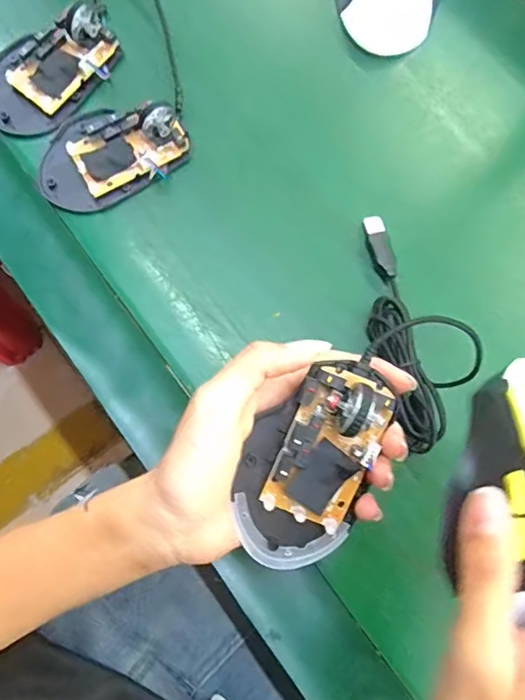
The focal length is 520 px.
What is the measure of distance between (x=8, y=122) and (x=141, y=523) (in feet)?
1.026

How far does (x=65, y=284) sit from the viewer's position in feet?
1.161

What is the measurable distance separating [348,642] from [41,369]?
3.092ft

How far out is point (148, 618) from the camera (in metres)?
0.358

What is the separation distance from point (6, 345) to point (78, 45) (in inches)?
30.28

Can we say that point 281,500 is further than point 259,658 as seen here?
No

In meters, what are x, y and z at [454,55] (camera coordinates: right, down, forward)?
(0.167, -0.255, 0.500)

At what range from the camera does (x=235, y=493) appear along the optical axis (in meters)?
0.270

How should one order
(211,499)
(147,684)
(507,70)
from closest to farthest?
(211,499), (147,684), (507,70)

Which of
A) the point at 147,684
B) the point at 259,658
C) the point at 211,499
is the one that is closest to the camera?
the point at 211,499

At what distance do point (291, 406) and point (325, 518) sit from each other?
0.062m

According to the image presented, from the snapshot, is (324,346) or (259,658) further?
(259,658)

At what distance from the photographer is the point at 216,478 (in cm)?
24.6

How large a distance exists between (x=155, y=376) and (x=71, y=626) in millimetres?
176

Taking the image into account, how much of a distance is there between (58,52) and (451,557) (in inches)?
16.61

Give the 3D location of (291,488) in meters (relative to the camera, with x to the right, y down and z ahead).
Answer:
(0.015, 0.073, 0.267)

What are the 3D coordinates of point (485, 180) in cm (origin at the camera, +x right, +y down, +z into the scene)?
(21.9, -16.4, 55.1)

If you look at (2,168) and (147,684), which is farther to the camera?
(2,168)

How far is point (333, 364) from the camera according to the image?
0.265 meters

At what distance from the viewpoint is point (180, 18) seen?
0.417 metres

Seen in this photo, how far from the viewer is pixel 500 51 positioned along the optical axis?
49.5 centimetres

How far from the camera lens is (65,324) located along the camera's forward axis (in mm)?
344

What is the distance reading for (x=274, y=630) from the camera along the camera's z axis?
0.981 feet
